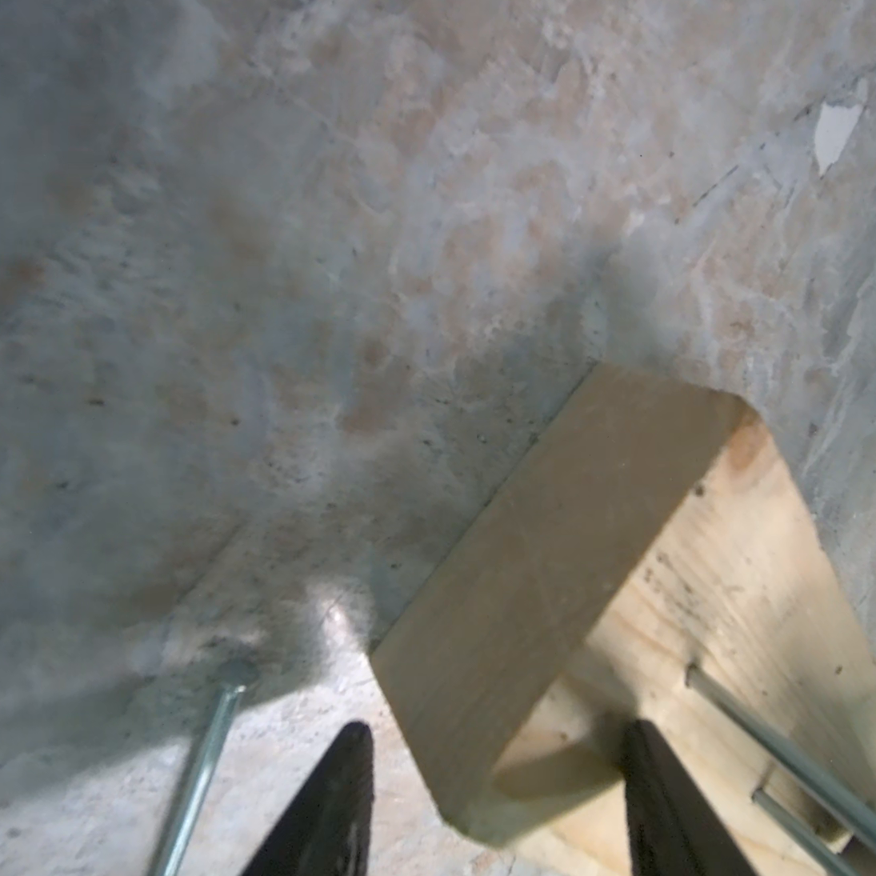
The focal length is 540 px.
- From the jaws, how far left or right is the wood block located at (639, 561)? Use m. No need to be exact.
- 0.02 m right
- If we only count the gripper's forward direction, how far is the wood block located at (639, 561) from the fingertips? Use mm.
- 5 mm
